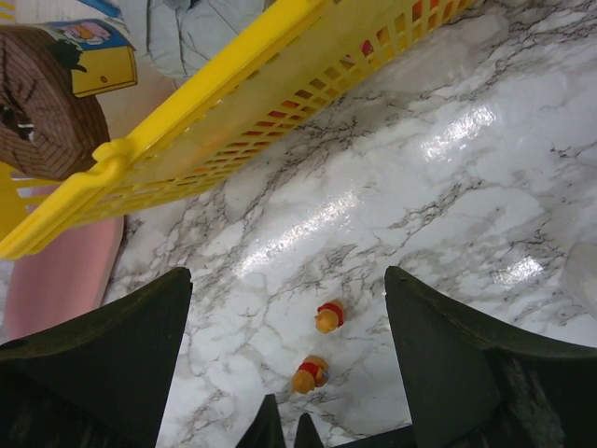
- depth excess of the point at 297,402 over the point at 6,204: 7.2 in
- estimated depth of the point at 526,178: 13.3 in
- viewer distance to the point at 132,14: 8.1 in
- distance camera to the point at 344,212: 16.1 in
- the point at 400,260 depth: 15.4 in
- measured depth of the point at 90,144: 10.0 in
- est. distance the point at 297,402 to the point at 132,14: 17.3 in
